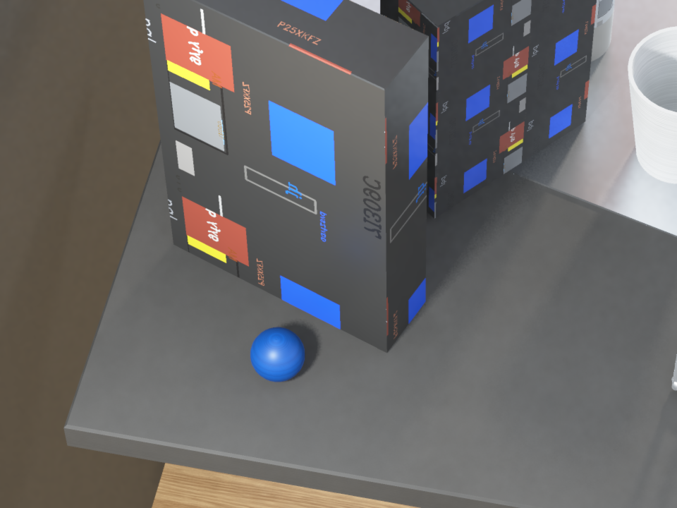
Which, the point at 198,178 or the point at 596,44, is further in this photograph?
the point at 596,44

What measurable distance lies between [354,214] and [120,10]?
0.568 metres

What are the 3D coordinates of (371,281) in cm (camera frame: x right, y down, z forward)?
(2.4, 1.9, 176.2)

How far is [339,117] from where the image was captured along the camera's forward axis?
163.6 centimetres

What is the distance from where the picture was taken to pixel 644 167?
1917 millimetres

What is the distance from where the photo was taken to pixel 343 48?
5.272 ft

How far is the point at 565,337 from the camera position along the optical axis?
1.829 metres

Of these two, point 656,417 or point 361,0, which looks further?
point 361,0

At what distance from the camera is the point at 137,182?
237.7 cm

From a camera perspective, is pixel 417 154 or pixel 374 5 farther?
pixel 374 5

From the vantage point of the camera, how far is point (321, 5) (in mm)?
1629

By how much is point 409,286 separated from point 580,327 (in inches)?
5.33

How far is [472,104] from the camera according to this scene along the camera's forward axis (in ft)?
5.967

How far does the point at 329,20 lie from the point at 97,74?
1.901 ft

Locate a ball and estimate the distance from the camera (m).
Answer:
[277, 354], 1.781 m

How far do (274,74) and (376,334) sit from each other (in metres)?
0.256

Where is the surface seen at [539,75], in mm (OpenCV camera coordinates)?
(151, -134, 1854)

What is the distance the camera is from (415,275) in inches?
70.94
